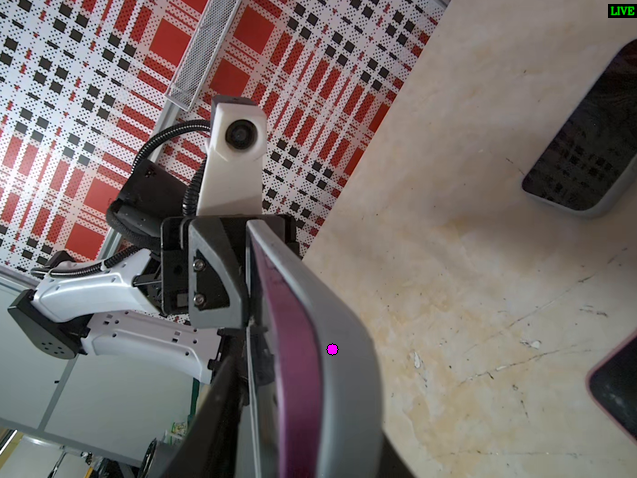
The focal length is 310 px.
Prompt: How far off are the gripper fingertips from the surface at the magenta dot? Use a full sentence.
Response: The surface at the magenta dot sits 2 inches from the gripper's fingertips.

